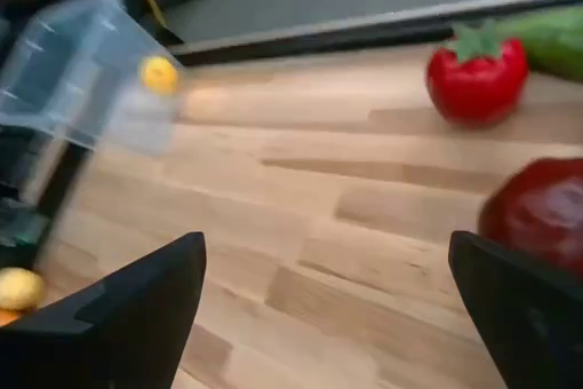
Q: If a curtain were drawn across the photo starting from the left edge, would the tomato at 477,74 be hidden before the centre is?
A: no
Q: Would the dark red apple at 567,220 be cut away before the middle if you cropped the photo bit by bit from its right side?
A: yes
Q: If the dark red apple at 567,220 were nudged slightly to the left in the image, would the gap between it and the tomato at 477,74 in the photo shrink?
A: yes
